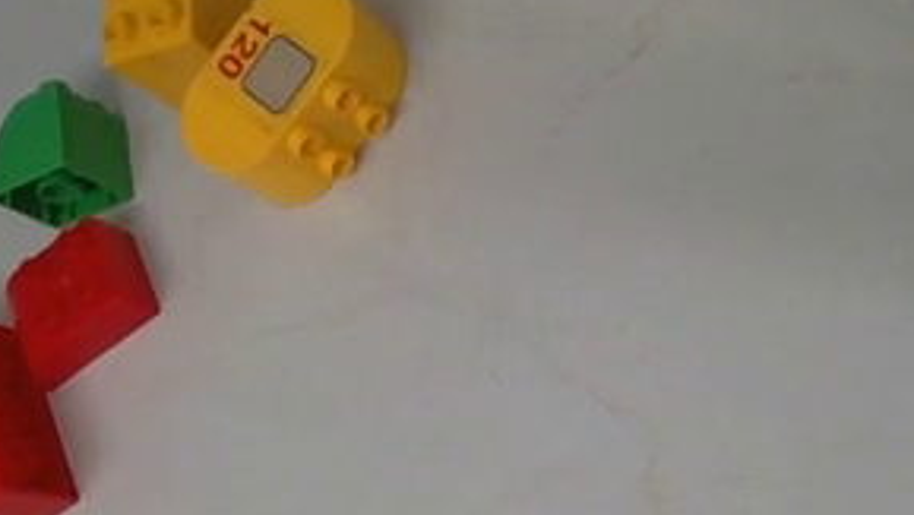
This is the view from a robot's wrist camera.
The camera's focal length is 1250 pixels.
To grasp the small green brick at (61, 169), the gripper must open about 4.1 centimeters.
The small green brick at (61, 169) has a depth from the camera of 36.6 centimeters.
